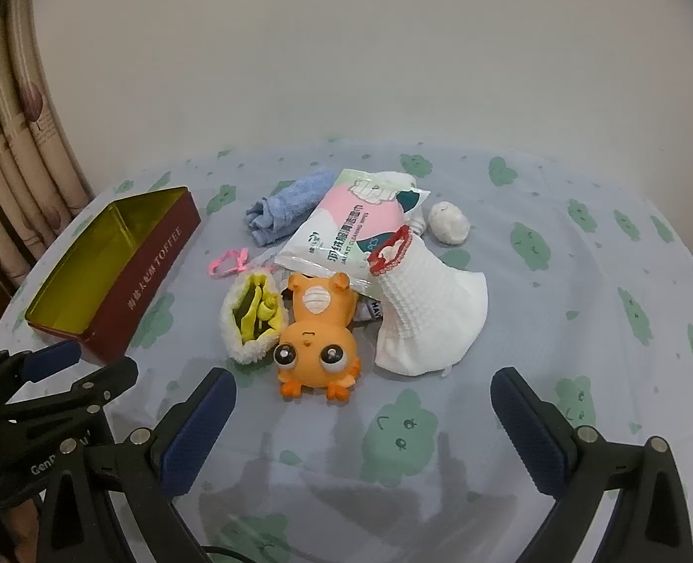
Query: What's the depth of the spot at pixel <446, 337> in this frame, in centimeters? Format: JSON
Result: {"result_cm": 18.4}
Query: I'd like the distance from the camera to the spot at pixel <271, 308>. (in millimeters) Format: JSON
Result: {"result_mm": 208}
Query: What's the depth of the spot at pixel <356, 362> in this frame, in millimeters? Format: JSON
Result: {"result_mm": 193}
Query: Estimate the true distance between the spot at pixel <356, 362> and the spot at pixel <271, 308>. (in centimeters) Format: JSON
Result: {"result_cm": 6.9}
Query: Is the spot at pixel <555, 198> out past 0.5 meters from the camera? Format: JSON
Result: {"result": false}
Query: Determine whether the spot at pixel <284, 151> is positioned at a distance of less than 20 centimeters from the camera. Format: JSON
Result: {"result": false}
